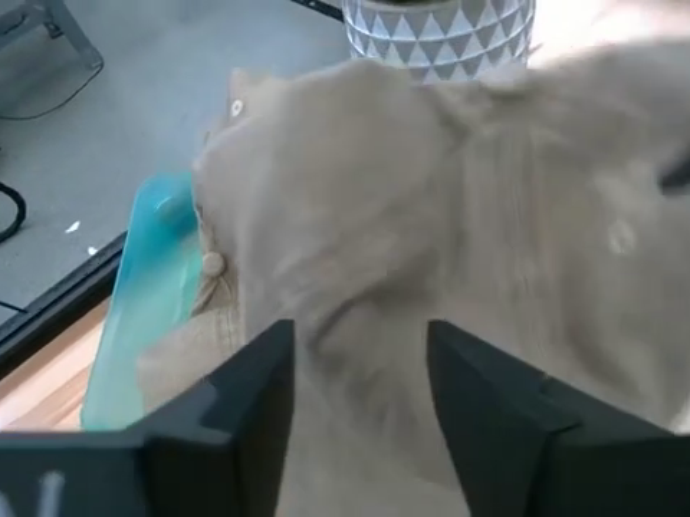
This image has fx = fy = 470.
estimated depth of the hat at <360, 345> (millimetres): 119
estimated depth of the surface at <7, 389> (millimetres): 324
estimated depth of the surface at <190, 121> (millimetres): 1945
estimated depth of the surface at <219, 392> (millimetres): 69
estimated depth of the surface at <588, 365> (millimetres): 134
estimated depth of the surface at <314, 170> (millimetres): 125
